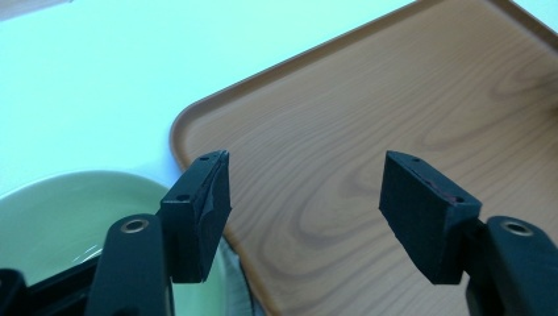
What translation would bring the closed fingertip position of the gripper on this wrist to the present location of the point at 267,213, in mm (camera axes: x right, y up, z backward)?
(-17, -31, -85)

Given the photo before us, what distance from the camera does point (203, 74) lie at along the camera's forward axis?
0.246 metres

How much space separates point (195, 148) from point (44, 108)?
0.125m

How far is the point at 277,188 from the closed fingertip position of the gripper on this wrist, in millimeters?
95

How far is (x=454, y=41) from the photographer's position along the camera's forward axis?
28.9 cm

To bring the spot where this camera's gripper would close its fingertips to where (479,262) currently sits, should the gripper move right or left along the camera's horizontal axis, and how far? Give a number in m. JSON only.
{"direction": "right", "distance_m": 0.037}

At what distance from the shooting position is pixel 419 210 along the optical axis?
0.081 m

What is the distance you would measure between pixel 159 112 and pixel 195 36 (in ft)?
0.284

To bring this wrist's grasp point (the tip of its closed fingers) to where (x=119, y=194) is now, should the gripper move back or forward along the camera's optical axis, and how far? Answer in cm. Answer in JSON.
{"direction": "forward", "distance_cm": 3.2}

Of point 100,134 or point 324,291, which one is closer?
point 324,291

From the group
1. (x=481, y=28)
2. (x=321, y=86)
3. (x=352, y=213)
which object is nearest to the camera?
(x=352, y=213)

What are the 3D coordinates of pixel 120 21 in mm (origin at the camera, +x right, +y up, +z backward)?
(-147, 127, -263)

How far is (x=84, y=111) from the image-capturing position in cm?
22.3

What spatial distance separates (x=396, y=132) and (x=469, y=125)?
67 mm

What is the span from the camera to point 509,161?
0.234 metres

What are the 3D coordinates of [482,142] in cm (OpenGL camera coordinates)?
(17.1, 1.3, -23.9)

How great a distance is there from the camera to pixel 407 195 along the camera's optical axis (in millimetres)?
86

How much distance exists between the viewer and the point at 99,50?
0.247 m

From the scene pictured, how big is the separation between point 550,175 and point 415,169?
23.1 cm

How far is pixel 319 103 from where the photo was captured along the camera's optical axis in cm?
24.2

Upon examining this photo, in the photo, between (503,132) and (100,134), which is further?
(503,132)

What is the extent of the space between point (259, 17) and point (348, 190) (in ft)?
0.625

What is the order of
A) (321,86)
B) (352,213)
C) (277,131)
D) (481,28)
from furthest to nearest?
1. (481,28)
2. (321,86)
3. (277,131)
4. (352,213)

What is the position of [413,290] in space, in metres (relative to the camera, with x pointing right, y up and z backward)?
(0.088, -0.086, -0.185)

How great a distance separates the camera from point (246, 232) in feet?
0.629

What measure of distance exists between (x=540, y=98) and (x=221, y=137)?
11.64 inches
